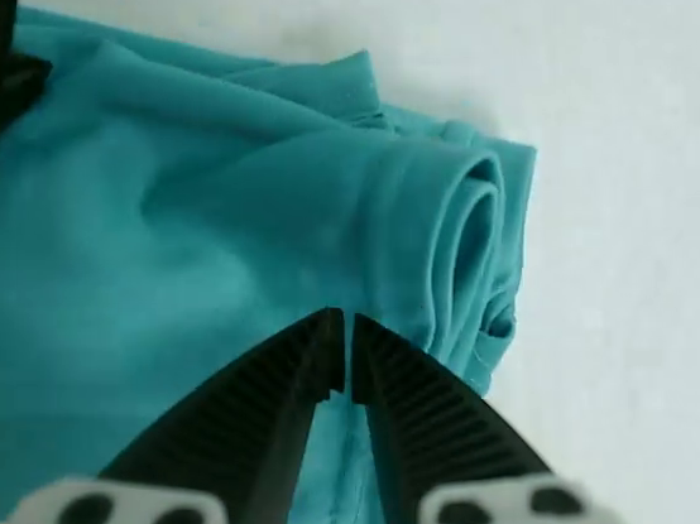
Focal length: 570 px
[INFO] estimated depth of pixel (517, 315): 0.181 meters
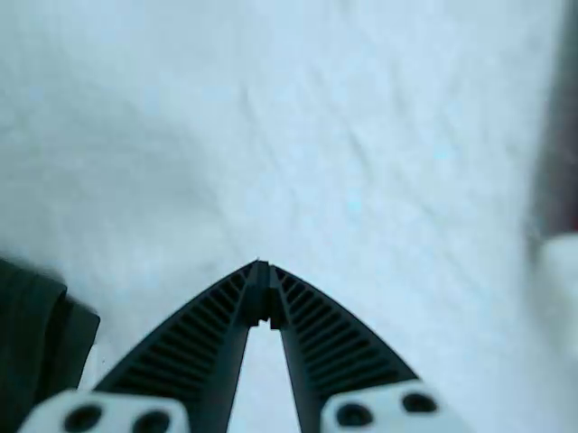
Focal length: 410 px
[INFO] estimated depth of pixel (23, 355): 0.157 meters
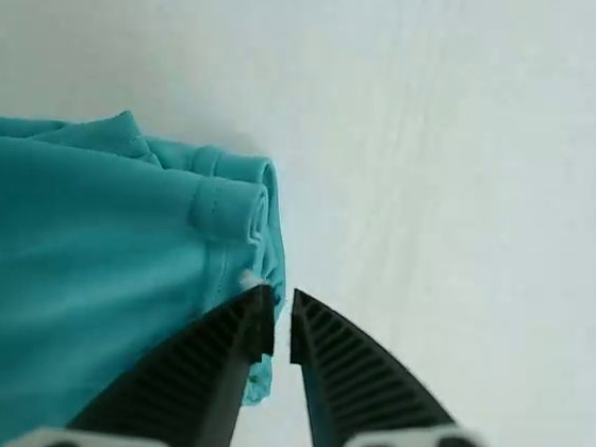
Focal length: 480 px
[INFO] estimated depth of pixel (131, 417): 0.083 meters
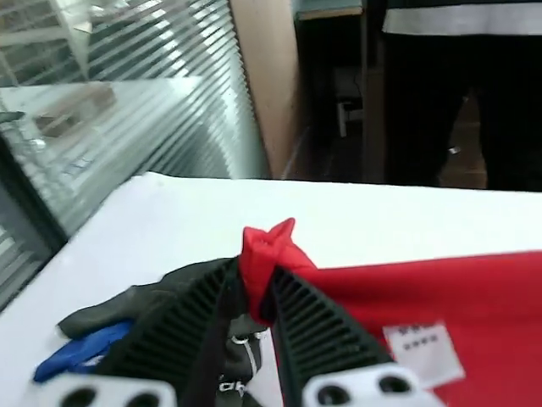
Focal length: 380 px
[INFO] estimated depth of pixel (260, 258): 0.123 meters
